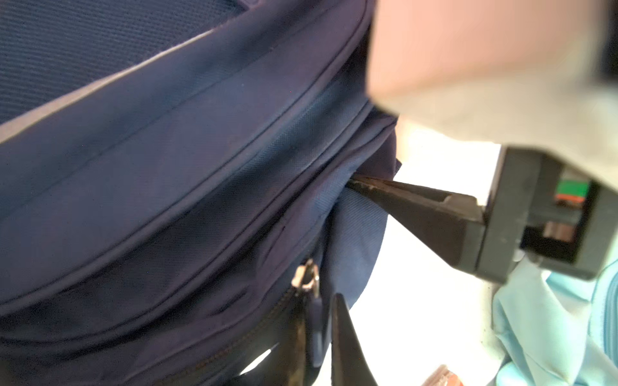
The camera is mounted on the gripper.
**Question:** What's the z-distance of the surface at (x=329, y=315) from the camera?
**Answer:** The surface at (x=329, y=315) sits about 9.9 cm away.

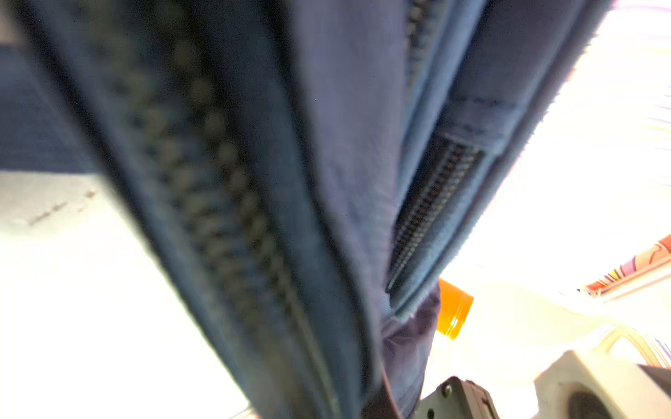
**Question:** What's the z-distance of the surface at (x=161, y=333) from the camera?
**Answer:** The surface at (x=161, y=333) sits about 12.2 cm away.

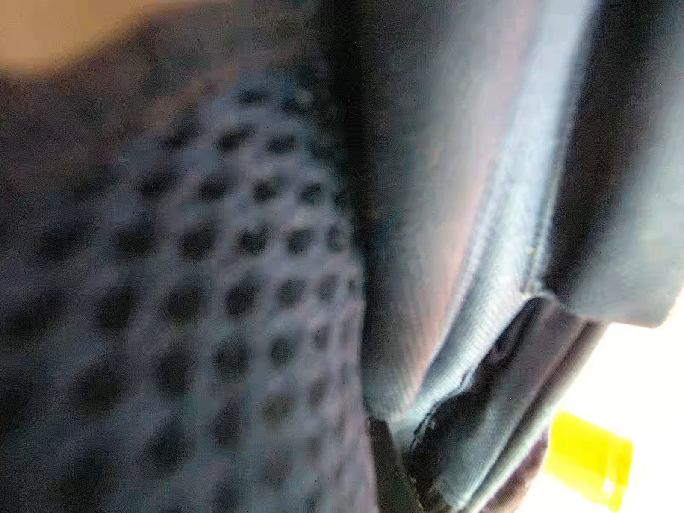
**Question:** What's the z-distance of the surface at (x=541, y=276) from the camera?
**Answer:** The surface at (x=541, y=276) sits about 7.4 cm away.

